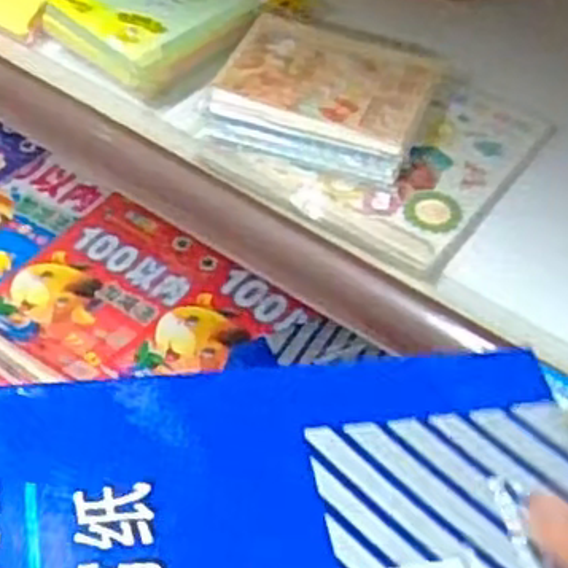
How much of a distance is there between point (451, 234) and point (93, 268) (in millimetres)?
383

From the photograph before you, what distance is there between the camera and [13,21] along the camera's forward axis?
25.31 inches

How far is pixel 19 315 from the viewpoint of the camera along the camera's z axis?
30.85 inches

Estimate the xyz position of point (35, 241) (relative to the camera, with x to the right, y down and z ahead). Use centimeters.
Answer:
(-21.6, -3.7, 86.7)

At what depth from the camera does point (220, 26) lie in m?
0.601

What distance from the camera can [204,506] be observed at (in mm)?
298

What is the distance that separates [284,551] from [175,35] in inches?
14.73

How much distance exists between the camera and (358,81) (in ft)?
1.901

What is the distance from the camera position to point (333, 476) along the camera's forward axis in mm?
312

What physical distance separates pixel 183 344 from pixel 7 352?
133 millimetres

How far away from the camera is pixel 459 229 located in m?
0.540

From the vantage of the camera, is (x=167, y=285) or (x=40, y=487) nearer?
(x=40, y=487)

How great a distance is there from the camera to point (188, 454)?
1.013 ft

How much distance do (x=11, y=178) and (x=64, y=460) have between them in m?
0.659

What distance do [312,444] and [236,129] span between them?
28.3cm

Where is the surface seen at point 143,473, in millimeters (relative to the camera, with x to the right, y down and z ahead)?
(-43, 57, 303)

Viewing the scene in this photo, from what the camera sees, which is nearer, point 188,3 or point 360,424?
point 360,424

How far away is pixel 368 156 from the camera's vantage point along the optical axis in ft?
1.814

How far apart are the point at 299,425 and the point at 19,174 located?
0.663 m

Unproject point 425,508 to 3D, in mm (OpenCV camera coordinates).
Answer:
(43, 69, 309)

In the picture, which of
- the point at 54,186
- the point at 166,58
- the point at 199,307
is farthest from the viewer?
the point at 54,186

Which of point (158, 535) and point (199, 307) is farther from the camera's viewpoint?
point (199, 307)

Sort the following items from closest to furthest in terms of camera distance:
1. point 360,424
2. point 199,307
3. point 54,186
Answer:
point 360,424
point 199,307
point 54,186
